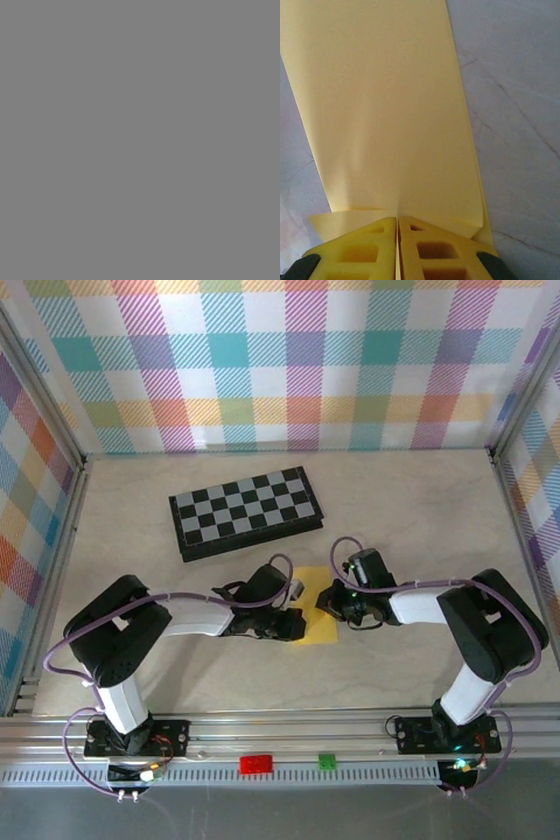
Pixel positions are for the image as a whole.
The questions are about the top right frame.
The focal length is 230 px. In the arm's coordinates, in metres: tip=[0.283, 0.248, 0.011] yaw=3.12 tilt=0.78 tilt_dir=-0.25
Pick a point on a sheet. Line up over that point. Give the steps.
Sheet: pixel (380, 106)
Where the gripper would land: (401, 227)
Offset right in the picture ≈ -0.007 m
Offset up in the picture ≈ 0.049 m
Picture right, in the arm's axes = (cos(yaw), sin(yaw)) = (cos(3.12), sin(3.12)) = (-1.000, 0.022)
Picture up, in the arm's axes = (-sin(yaw), cos(yaw)) = (-0.022, -1.000)
Move = offset right × picture right + offset up × picture up = -0.007 × (-1.000, 0.022) + 0.049 × (-0.022, -1.000) = (0.006, -0.049) m
New position = tip + move = (0.283, 0.248) + (0.006, -0.049) = (0.289, 0.199) m
Distance to move = √(0.006² + (-0.049)²) = 0.049 m
Lined up already (within 0.02 m)? 0.049 ≥ 0.02, so no
